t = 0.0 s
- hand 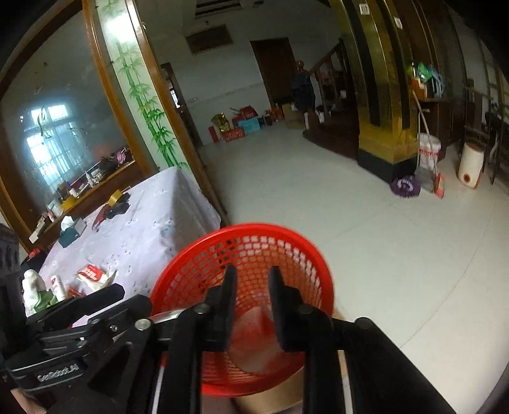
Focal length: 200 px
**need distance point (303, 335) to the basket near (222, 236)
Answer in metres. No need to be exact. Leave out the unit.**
0.2

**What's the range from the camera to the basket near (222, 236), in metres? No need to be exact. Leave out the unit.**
0.3

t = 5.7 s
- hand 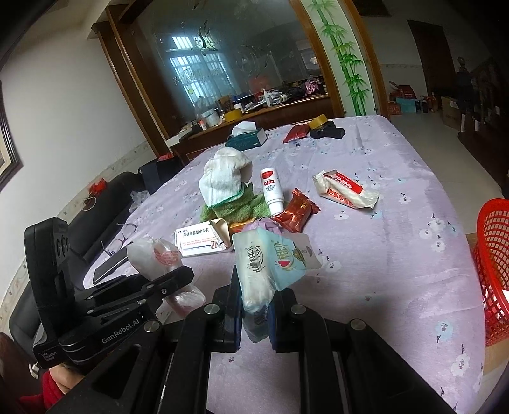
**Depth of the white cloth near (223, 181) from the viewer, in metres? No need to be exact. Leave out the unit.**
0.3

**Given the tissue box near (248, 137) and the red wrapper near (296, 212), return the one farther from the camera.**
tissue box

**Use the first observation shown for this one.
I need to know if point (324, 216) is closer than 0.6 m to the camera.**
No.

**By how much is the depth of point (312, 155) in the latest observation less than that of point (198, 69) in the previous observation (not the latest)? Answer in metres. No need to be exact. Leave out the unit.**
2.7

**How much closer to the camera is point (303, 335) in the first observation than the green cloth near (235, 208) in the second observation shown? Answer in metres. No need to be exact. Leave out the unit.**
0.2

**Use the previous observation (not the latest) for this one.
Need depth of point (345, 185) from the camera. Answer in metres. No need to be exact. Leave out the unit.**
1.6

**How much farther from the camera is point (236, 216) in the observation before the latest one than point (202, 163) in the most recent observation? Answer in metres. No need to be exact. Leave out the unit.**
0.9

